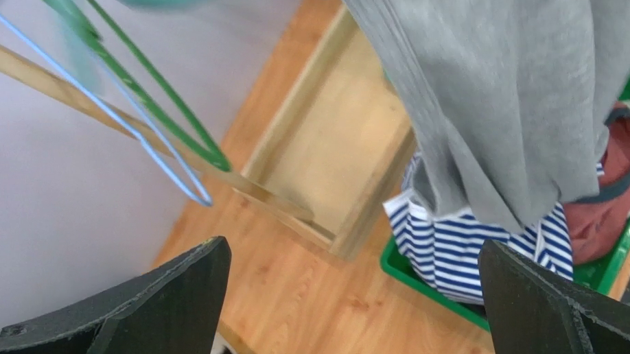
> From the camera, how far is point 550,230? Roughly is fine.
About 37 cm
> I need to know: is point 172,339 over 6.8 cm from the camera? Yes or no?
Yes
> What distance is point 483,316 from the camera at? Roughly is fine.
About 48 cm
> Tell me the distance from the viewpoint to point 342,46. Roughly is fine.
About 80 cm
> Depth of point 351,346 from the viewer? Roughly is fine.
About 61 cm
